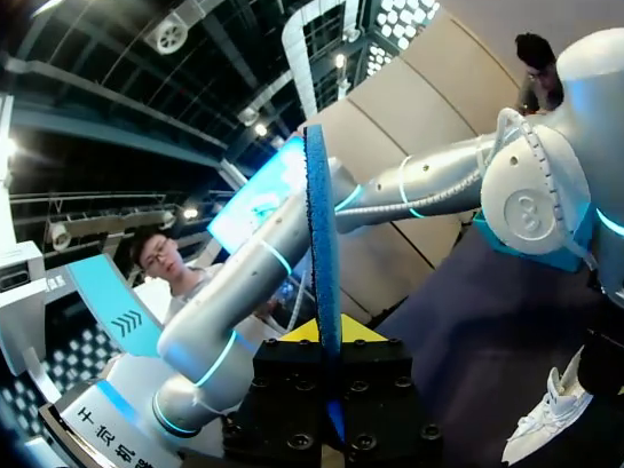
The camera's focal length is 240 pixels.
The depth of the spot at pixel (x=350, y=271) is 2157 mm.
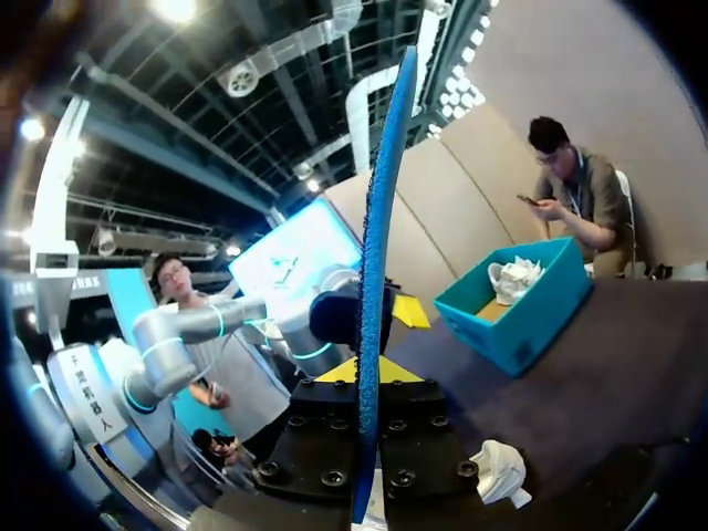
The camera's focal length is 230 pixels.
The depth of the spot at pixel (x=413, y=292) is 2092 mm.
